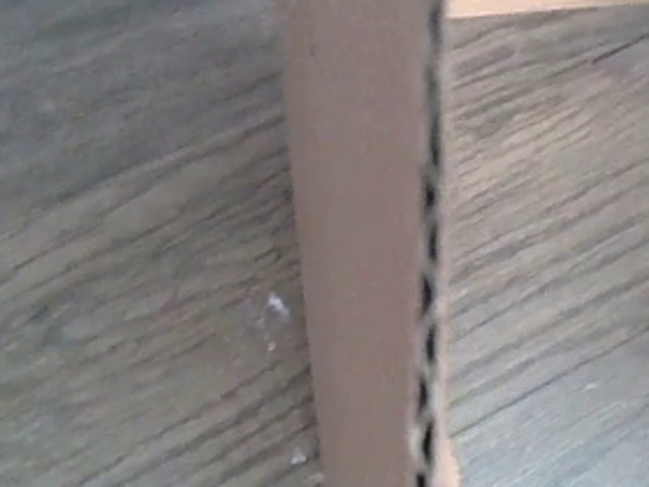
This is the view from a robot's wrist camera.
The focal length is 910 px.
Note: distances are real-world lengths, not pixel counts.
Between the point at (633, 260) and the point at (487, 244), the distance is 2.8 in.
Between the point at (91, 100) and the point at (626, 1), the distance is 9.2 in.
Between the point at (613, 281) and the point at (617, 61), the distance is 4.2 in.
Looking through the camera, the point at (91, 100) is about 15.4 in away.
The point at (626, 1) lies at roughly 15.5 in from the camera.
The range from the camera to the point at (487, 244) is 15.8 in.
